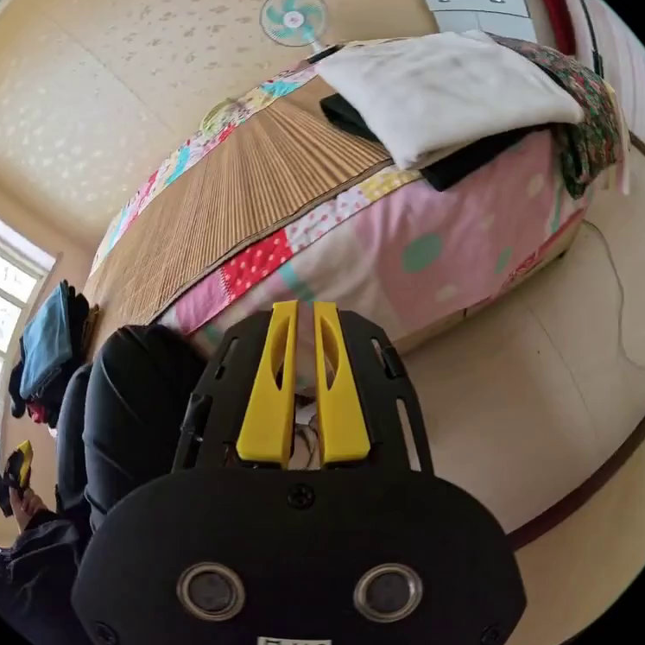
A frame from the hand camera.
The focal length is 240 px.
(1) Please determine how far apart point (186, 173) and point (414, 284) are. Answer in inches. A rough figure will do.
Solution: 44 inches
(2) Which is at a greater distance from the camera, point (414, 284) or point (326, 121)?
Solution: Point (326, 121)
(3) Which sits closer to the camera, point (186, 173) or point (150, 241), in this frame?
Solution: Point (150, 241)
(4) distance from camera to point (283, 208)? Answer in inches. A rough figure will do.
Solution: 14 inches
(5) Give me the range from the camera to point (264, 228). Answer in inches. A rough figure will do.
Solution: 13 inches
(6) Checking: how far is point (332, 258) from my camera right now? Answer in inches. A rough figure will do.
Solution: 12 inches
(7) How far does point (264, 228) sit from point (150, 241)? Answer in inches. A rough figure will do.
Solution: 23 inches
